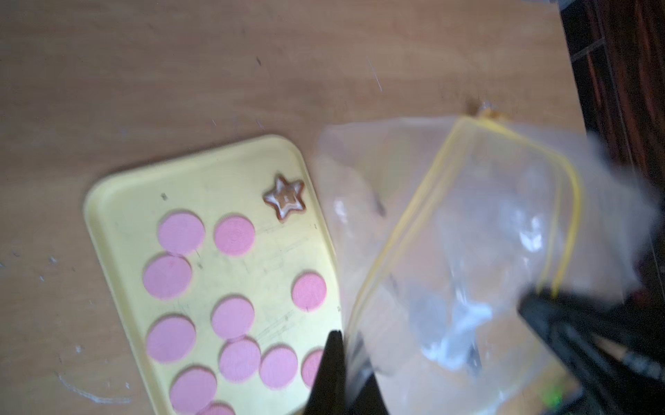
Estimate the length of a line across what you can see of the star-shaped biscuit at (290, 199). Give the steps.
Actual span ≈ 4.9 cm
Edges: (274, 179), (300, 212)
Span in pixels = √((300 − 274)² + (212 − 179)²) = 42 px
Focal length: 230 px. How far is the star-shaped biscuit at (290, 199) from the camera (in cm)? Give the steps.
Depth = focal length × actual span / span in pixels = 230 × 4.9 / 42 = 26.8 cm
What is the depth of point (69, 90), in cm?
23.4
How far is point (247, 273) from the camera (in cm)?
27.0
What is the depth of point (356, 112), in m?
0.330
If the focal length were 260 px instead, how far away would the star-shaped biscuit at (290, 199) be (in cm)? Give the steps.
Depth = focal length × actual span / span in pixels = 260 × 4.9 / 42 = 30.3 cm
